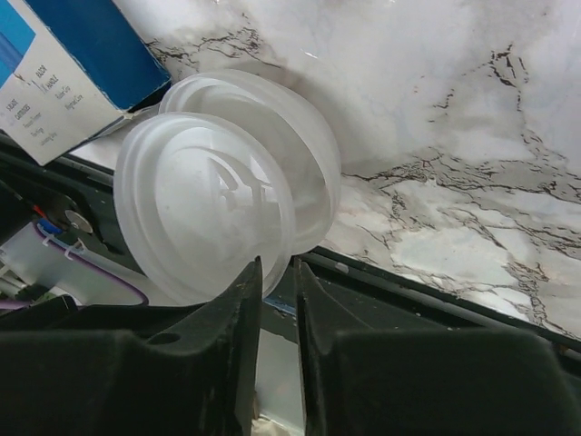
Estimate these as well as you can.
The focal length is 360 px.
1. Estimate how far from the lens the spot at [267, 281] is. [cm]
Looking through the camera, the spot at [267, 281] is about 15.8 cm away.
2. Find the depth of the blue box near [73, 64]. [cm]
The z-distance from the camera to the blue box near [73, 64] is 13.9 cm.
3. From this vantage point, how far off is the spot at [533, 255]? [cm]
Seen from the camera, the spot at [533, 255] lies at a depth of 15.3 cm.
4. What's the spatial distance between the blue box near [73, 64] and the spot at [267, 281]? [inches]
The blue box near [73, 64] and the spot at [267, 281] sit about 4.6 in from each other.
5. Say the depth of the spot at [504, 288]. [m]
The spot at [504, 288] has a depth from the camera of 0.175 m.
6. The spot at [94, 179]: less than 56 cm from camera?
yes
